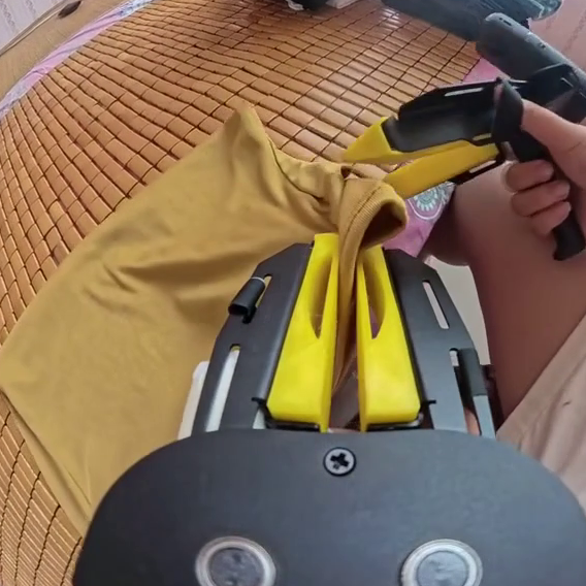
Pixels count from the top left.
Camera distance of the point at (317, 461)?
Looks like 5.3cm.
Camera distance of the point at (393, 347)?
Looks like 7.6cm.
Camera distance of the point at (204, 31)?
Looks like 38.7cm.
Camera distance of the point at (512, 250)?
Looks like 20.8cm.
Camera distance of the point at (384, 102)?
Looks like 29.7cm.
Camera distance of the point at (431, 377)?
Looks like 6.7cm.
